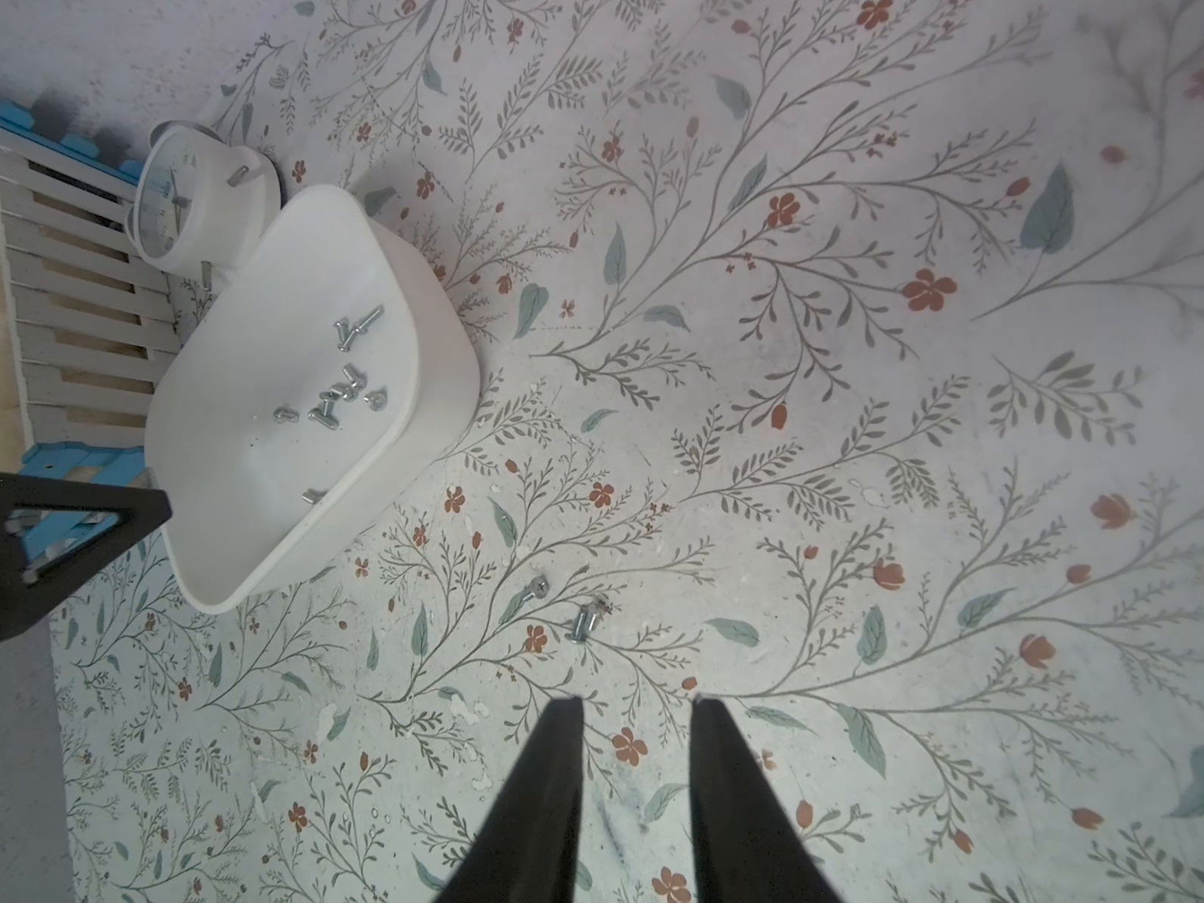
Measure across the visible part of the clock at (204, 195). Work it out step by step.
True size ~ 9.9 cm
Edge pixels: (173, 273), (226, 144)
Apparent size = sqrt((226 - 173)**2 + (273 - 144)**2) = 139 px
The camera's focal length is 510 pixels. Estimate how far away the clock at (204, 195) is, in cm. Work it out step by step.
Depth = focal length * true size / apparent size = 510 * 9.9 / 139 = 36.3 cm
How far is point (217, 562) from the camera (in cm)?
34.5
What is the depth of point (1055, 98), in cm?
20.5
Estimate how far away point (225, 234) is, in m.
0.376
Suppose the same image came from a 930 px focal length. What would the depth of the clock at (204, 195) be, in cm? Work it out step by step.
Depth = focal length * true size / apparent size = 930 * 9.9 / 139 = 66.2 cm
